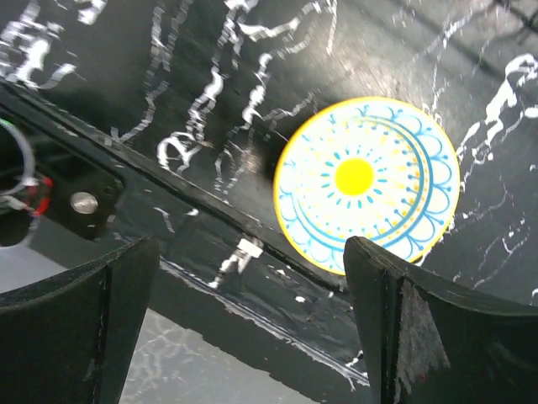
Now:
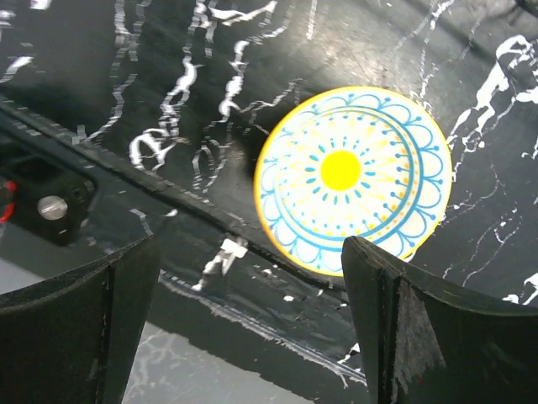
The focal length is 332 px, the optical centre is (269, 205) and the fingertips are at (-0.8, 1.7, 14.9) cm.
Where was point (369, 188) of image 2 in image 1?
[381, 195]
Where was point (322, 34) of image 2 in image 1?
[340, 49]
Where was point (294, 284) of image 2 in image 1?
[306, 285]
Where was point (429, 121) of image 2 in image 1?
[439, 132]
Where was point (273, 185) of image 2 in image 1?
[291, 188]
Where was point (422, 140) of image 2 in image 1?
[432, 149]
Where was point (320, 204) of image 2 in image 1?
[334, 207]
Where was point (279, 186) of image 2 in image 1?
[296, 189]
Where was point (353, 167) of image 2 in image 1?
[366, 173]
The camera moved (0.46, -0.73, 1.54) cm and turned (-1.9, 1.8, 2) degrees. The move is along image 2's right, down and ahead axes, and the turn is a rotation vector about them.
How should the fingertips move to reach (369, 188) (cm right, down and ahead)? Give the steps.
Same point in image 1: (381, 195)
Lens distortion: small
Without the rotation = (381, 195) rotated by (1.9, -1.8, -2) degrees = (369, 180)
Parallax in y = 180 - 188 = -8 px, too small to triangulate
Estimated depth ≈ 24.0 cm
Right of the camera = (x - centre x) · depth / focal length = (369 - 269) · 24.0 / 332 = 7.2 cm
Down from the camera = (y - centre y) · depth / focal length = (188 - 205) · 24.0 / 332 = -1.2 cm
From the fingertips = (right, down, depth) - fingertips = (7.2, -1.2, 24.0) - (-0.8, 1.7, 14.9) = (8.0, -2.9, 9.1) cm
If I closed now, would that point be between the fingertips? no
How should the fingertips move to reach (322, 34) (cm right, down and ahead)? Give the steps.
Same point in image 1: (340, 49)
Lens distortion: small
Without the rotation = (340, 49) rotated by (1.9, -1.8, -2) degrees = (325, 34)
Parallax in x = 325 - 322 = 3 px, too small to triangulate
Estimated depth ≈ 22.4 cm
Right of the camera = (x - centre x) · depth / focal length = (322 - 269) · 22.4 / 332 = 3.6 cm
Down from the camera = (y - centre y) · depth / focal length = (34 - 205) · 22.4 / 332 = -11.5 cm
From the fingertips = (right, down, depth) - fingertips = (3.6, -11.5, 22.4) - (-0.8, 1.7, 14.9) = (4.4, -13.2, 7.5) cm
If I closed now, would that point be between the fingertips? no
